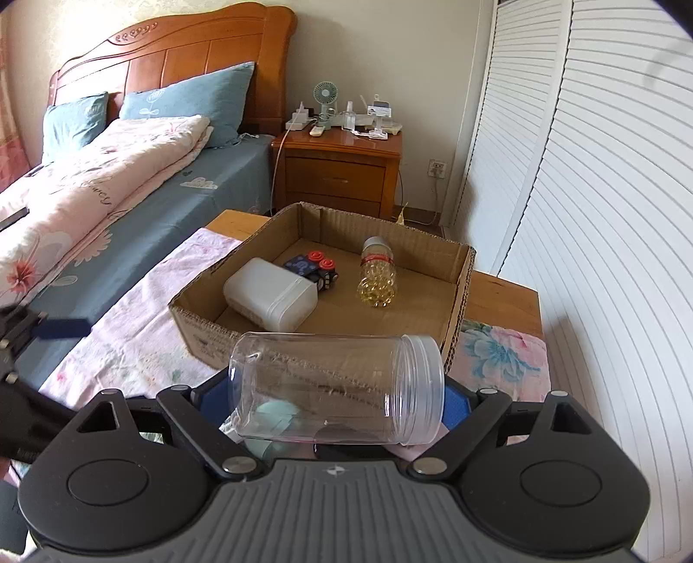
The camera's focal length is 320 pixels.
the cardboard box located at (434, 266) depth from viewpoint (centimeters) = 41.0
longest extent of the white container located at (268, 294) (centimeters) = 9.3
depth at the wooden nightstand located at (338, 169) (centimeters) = 110.5
